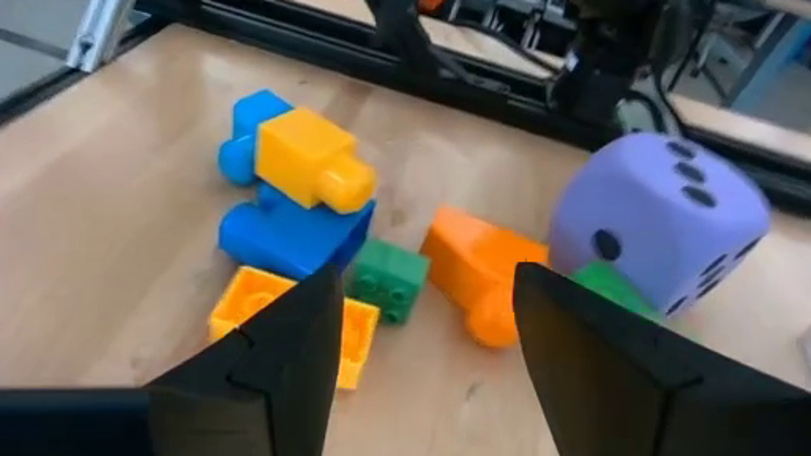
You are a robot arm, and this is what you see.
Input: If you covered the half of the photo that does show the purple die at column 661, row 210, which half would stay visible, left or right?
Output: Left.
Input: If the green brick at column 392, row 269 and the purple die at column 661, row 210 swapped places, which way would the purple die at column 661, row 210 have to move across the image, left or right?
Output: Left.
